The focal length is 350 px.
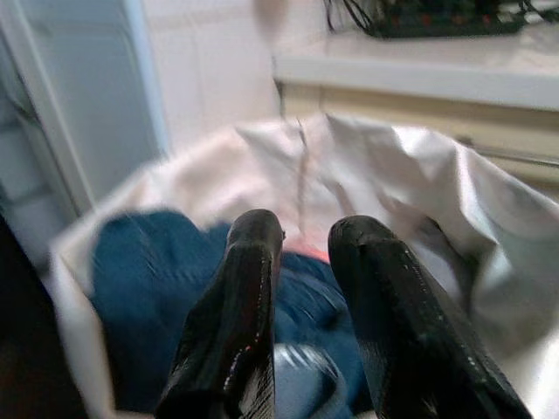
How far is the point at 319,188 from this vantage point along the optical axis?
0.411m

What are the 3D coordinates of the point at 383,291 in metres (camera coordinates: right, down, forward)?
(0.020, 0.016, 0.065)

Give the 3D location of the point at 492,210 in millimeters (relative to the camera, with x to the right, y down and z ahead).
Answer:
(193, 6, 314)

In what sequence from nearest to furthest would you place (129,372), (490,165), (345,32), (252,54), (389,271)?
(389,271)
(129,372)
(490,165)
(252,54)
(345,32)

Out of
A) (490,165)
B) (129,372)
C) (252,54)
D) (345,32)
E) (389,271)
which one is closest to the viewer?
(389,271)

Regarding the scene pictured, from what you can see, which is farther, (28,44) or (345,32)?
(345,32)

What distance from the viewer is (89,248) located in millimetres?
239

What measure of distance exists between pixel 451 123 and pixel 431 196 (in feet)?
0.336

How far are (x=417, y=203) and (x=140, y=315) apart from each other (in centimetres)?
29.0

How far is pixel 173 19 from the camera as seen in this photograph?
0.964ft

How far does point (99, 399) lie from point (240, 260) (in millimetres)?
134

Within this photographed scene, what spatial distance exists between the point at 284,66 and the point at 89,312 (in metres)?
0.374

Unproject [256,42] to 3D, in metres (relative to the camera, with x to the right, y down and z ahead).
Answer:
(-0.024, -0.187, 0.409)

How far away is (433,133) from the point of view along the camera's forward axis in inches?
14.02

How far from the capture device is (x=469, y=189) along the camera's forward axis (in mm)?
330

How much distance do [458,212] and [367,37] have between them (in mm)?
362

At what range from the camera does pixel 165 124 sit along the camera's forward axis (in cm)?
31.5

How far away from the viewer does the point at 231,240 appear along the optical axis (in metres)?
0.086

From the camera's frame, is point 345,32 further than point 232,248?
Yes

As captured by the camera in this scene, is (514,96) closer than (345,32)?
Yes

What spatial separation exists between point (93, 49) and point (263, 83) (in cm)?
20.0

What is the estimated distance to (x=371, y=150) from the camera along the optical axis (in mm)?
378

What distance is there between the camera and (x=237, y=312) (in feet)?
0.198
